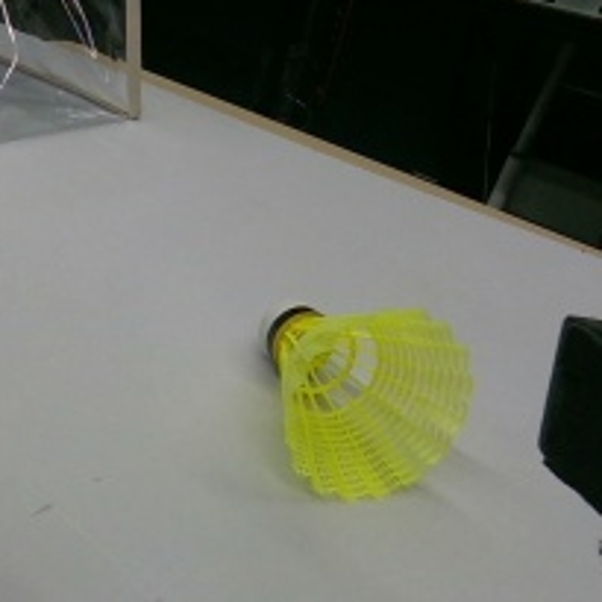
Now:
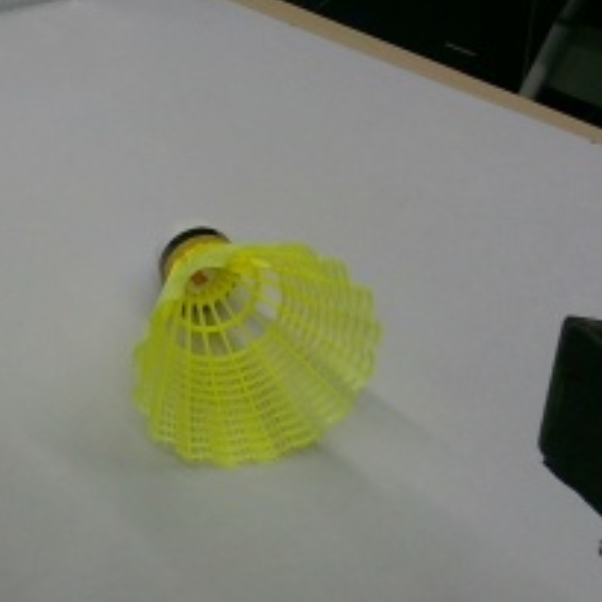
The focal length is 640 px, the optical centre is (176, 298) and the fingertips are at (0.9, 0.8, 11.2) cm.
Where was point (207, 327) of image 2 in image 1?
[311, 389]
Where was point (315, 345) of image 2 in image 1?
[411, 400]
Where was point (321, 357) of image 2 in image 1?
[417, 410]
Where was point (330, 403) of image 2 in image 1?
[428, 448]
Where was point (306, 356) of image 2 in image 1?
[403, 411]
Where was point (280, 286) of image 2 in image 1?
[376, 352]
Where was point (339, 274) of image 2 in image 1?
[443, 336]
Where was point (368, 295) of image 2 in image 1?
[465, 353]
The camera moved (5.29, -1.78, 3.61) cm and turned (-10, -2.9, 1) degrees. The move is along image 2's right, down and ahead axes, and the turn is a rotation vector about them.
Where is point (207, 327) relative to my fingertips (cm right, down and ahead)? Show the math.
Match in image 1: (311, 389)
Lens distortion: small
With the camera's turn undone = (311, 389) rotated by (10, 2.9, -1) degrees = (344, 274)
Disparity in x = 344 - 207 = 137 px
Pixels from centre = 344 - 176 = 168 px
Depth = (focal length × move right - pixels from centre × move ahead) / disparity = (640 × 5.29 - 168 × 3.61) / 137 = (3385.6 - 606.48) / 137 = 2779.12 / 137 = 20.3 cm
Right of the camera = (x - centre x) × depth / focal length = (207 - 176) × 20.3 / 640 = 1.0 cm
Down from the camera = (y - centre y) × depth / focal length = (327 - 298) × 20.3 / 640 = 0.9 cm
From the fingertips = (right, down, depth) - fingertips = (1.0, 0.9, 20.3) - (0.9, 0.8, 11.2) = (0.1, 0.1, 9.1) cm
Would closing now pinch that exact spot? no
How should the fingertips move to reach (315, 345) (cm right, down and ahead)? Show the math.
Match in image 1: (411, 400)
Lens distortion: small
With the camera's turn undone = (411, 400) rotated by (10, 2.9, -1) degrees = (446, 284)
Disparity in x = 446 - 315 = 131 px
Pixels from centre = 446 - 176 = 270 px
Depth = (focal length × move right - pixels from centre × move ahead) / disparity = (640 × 5.29 - 270 × 3.61) / 131 = (3385.6 - 974.7) / 131 = 2410.9 / 131 = 18.4 cm
Right of the camera = (x - centre x) × depth / focal length = (315 - 176) × 18.4 / 640 = 4.0 cm
Down from the camera = (y - centre y) × depth / focal length = (345 - 298) × 18.4 / 640 = 1.4 cm
From the fingertips = (right, down, depth) - fingertips = (4.0, 1.4, 18.4) - (0.9, 0.8, 11.2) = (3.1, 0.6, 7.2) cm
Would closing now pinch that exact spot? no
